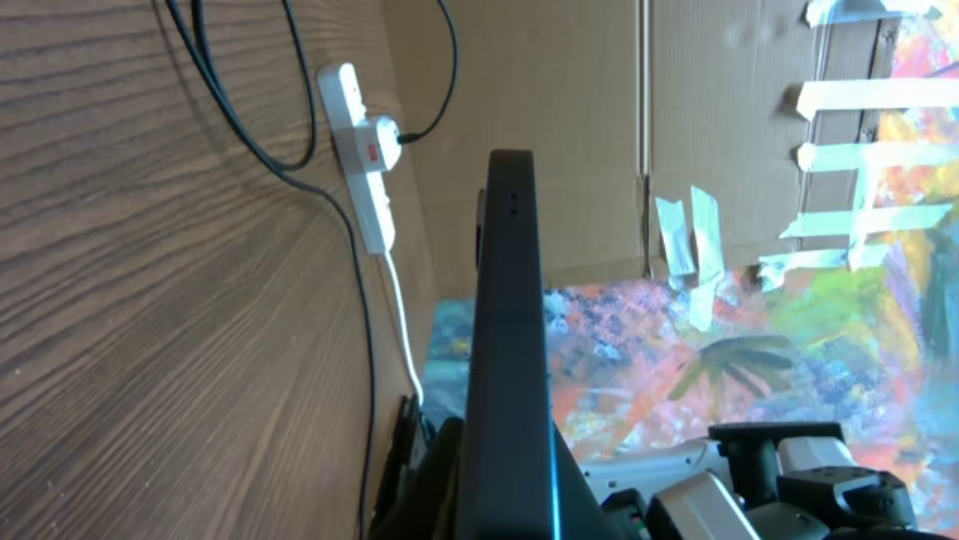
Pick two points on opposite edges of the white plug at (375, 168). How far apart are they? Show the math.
True span ≈ 20.2 cm
Edges: (345, 64), (395, 235)
Span in pixels = √((395 - 345)² + (235 - 64)²) = 178 px
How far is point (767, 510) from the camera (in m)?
0.271
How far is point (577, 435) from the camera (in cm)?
123.6
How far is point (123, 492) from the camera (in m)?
0.198
